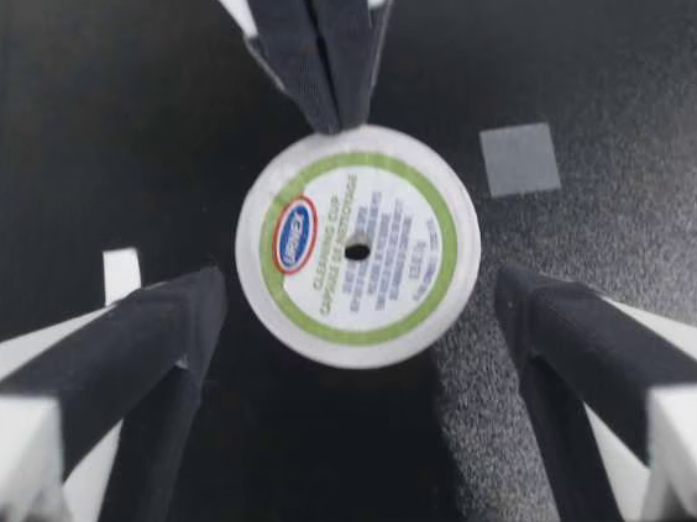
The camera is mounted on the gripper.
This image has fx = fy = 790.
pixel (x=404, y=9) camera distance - 20.8 cm
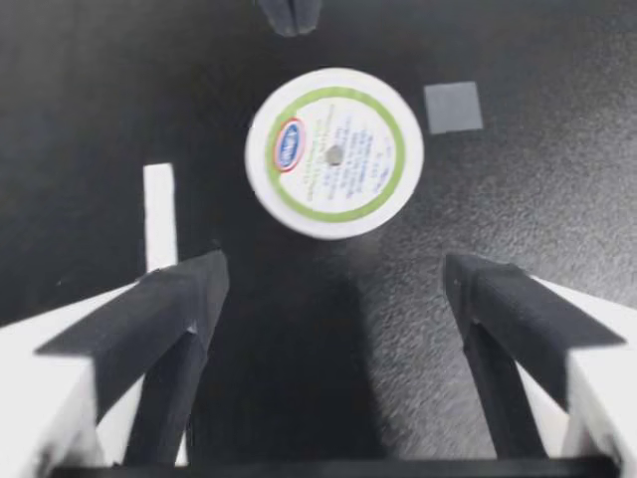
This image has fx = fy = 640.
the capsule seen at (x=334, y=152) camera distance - 20.1 cm
